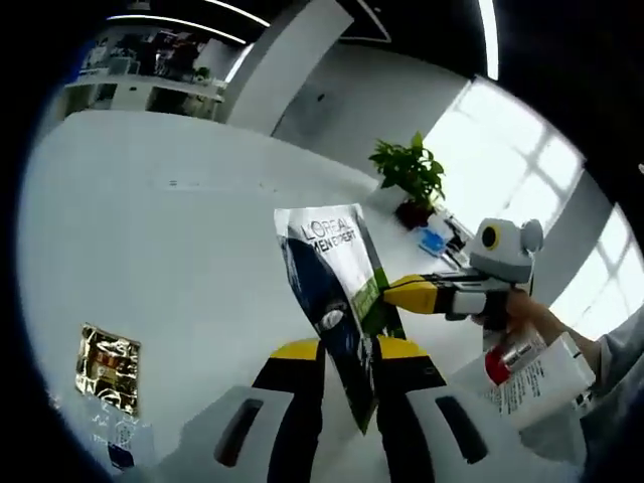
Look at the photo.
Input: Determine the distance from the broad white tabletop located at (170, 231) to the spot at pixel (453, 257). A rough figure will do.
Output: Approx. 1129 mm
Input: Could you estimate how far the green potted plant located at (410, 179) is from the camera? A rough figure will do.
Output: Approx. 780 mm
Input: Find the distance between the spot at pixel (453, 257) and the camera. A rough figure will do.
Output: Approx. 1006 mm
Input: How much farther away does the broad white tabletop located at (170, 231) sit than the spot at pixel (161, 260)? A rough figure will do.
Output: Approx. 32 mm
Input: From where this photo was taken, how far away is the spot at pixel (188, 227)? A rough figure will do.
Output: Approx. 221 mm
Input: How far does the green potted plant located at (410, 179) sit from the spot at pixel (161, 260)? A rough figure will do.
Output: Approx. 814 mm
